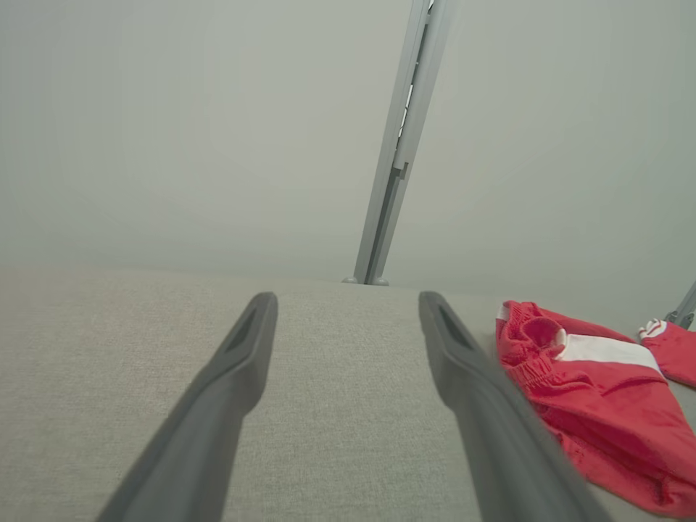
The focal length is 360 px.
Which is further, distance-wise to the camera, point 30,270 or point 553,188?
point 553,188

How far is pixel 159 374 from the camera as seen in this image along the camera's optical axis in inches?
10.68

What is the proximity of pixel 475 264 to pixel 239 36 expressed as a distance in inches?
24.92

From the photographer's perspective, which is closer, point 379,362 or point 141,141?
point 379,362

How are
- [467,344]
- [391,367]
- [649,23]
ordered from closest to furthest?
[467,344], [391,367], [649,23]

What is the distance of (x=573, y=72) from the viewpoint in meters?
0.647

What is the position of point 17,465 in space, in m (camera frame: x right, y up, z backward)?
(-0.184, -0.114, -0.194)

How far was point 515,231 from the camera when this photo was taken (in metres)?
0.785

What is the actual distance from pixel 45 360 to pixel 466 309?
1.406 feet

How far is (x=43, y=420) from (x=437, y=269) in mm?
699

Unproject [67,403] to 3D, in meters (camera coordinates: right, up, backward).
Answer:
(-0.186, -0.095, -0.235)

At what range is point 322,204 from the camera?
0.663 metres

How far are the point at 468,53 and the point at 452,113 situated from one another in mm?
100

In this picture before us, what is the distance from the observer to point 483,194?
0.731m

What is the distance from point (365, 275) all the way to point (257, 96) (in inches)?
15.48

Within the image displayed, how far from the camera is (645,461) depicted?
0.816 ft

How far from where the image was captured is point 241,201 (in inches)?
24.90

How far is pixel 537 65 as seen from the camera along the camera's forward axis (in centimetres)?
62.9

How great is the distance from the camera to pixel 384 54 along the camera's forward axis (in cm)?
55.7

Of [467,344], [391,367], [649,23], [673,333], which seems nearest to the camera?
[467,344]

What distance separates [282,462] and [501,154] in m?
0.673

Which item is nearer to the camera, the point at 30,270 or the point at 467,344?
the point at 467,344

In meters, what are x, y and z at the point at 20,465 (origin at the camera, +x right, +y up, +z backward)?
(-0.183, -0.115, -0.194)
